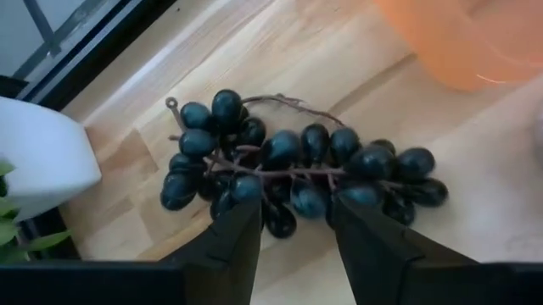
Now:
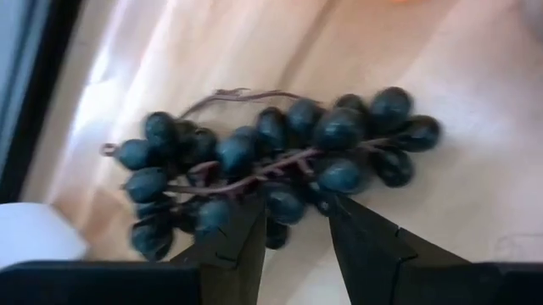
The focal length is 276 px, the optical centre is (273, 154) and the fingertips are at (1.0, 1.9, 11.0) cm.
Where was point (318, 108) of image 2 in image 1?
[358, 141]
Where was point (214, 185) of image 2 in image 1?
[247, 166]
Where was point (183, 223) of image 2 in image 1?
[207, 188]
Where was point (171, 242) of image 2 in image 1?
[193, 198]
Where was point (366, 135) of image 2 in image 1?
[390, 176]
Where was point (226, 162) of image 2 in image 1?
[272, 152]
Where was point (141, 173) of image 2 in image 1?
[197, 132]
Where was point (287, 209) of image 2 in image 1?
[310, 206]
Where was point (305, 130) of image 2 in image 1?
[344, 153]
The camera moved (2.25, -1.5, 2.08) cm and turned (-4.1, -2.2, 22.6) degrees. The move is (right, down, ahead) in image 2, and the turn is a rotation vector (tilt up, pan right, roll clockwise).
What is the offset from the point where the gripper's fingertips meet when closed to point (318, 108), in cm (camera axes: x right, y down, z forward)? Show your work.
Match in image 1: (358, 141)
Lens distortion: small
Corrected for the turn = (358, 141) rotated by (4.1, 2.2, -22.6) degrees = (355, 87)
Parallax in x = 355 - 318 = 37 px
Pixels from centre = 355 - 273 = 82 px
Depth = (focal length * move right - pixels from centre * move ahead) / parallax = (276 * 2.25 - 82 * 2.08) / 37 = (621 - 170.56) / 37 = 450.44 / 37 = 12.2 cm
Right of the camera = (x - centre x) * depth / focal length = (318 - 273) * 12.2 / 276 = 2.0 cm
Down from the camera = (y - centre y) * depth / focal length = (108 - 154) * 12.2 / 276 = -2.0 cm
From the fingertips = (right, down, depth) - fingertips = (2.0, -2.0, 12.2) - (1.0, 1.9, 11.0) = (1.0, -3.9, 1.2) cm
Would closing now pinch that exact spot? no
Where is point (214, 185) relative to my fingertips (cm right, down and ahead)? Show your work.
Match in image 1: (247, 166)
Lens distortion: small
Corrected for the turn = (247, 166) rotated by (4.1, 2.2, -22.6) degrees = (260, 154)
Parallax in x = 260 - 214 = 46 px
Pixels from centre = 260 - 273 = -13 px
Depth = (focal length * move right - pixels from centre * move ahead) / parallax = (276 * 2.25 - (-13) * 2.08) / 46 = (621 - (-27.04)) / 46 = 648.04 / 46 = 14.1 cm
Right of the camera = (x - centre x) * depth / focal length = (214 - 273) * 14.1 / 276 = -3.0 cm
Down from the camera = (y - centre y) * depth / focal length = (185 - 154) * 14.1 / 276 = 1.6 cm
From the fingertips = (right, down, depth) - fingertips = (-3.0, 1.6, 14.1) - (1.0, 1.9, 11.0) = (-4.0, -0.3, 3.1) cm
Would closing now pinch that exact spot? no
